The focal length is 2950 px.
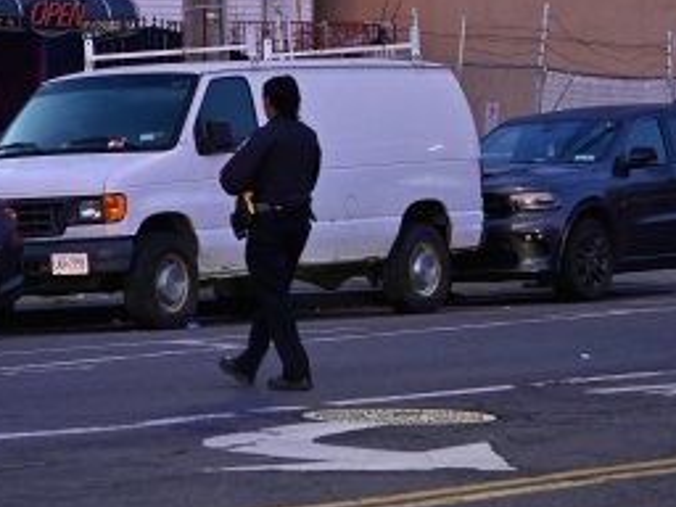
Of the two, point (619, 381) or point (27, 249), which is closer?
point (619, 381)

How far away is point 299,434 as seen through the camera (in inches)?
549

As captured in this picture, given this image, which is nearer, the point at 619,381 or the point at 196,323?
the point at 619,381

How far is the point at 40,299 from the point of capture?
25648 mm

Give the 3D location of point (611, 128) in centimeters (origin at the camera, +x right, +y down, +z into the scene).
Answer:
(257, -118, 2795)

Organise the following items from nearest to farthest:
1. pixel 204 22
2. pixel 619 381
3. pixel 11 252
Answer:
pixel 619 381 < pixel 11 252 < pixel 204 22

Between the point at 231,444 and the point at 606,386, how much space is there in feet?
12.6

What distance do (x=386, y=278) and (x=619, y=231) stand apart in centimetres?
313

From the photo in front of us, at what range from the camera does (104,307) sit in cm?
2603

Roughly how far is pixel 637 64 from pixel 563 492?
35.6 meters

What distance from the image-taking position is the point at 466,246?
2614 cm

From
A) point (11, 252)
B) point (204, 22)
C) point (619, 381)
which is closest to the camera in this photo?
point (619, 381)

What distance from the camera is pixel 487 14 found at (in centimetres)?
4845

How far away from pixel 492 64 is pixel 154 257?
25135mm

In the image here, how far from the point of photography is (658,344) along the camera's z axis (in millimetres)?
20289

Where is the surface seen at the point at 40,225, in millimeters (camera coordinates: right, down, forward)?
(-2301, -216, 22775)

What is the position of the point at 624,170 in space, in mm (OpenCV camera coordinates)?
(2650, -770, 27493)

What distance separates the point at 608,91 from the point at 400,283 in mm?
21970

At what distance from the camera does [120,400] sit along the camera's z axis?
1581 centimetres

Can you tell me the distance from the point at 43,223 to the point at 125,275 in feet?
2.48

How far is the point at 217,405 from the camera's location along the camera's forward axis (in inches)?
610

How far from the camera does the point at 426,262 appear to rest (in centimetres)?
2556
